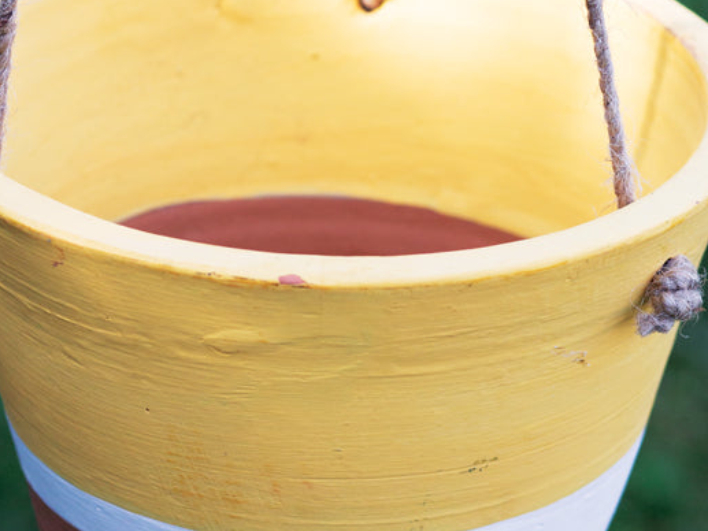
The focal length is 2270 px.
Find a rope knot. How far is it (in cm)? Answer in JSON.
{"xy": [670, 297], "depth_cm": 37.9}
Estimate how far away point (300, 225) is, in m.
0.495
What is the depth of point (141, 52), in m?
0.468
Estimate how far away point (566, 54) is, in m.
0.457
